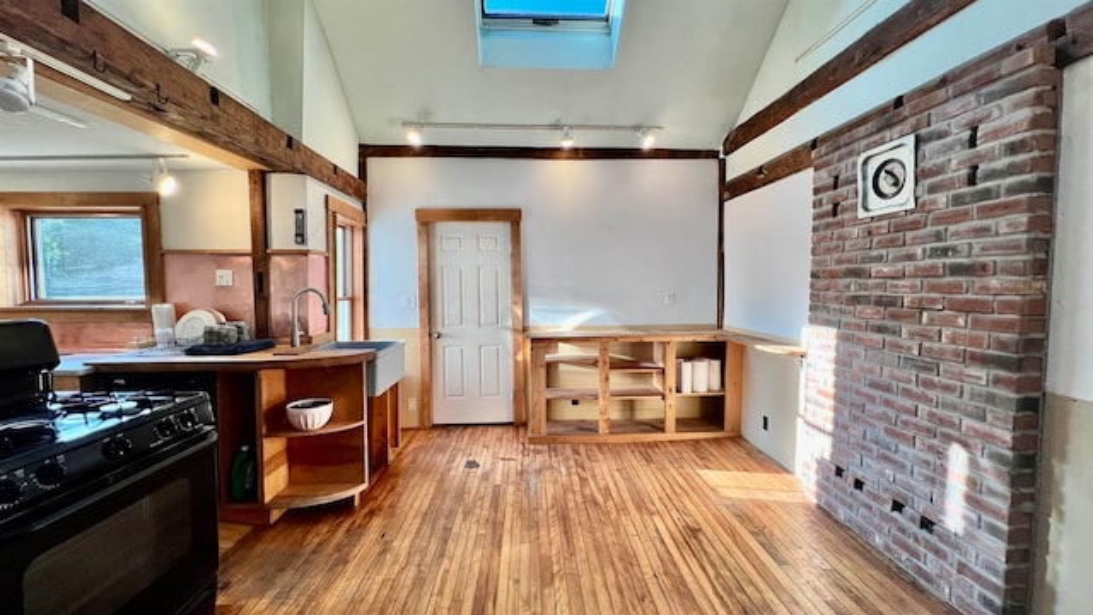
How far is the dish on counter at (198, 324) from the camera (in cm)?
318.2
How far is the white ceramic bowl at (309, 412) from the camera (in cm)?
265.3
